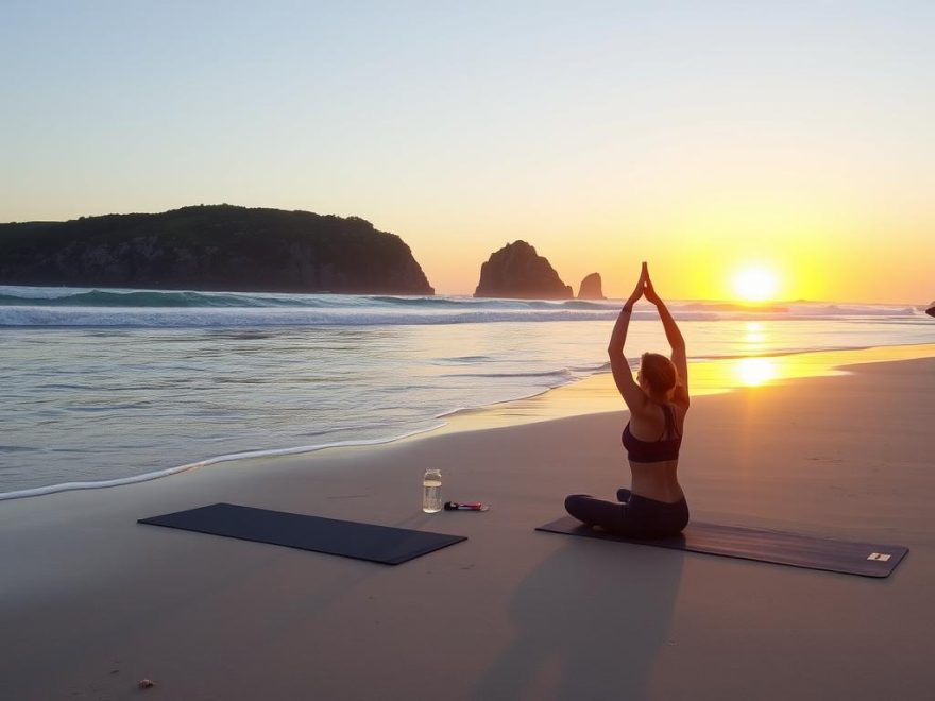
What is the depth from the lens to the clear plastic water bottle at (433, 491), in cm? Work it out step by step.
Edge pixels: (432, 468), (432, 513)
Physical size across the view: about 33.3 cm
Size in pixels = 513 - 468 = 45 px
Focal length: about 940 px
Depth = focal length * physical size / size in pixels = 940 * 33.3 / 45 = 695.6 cm
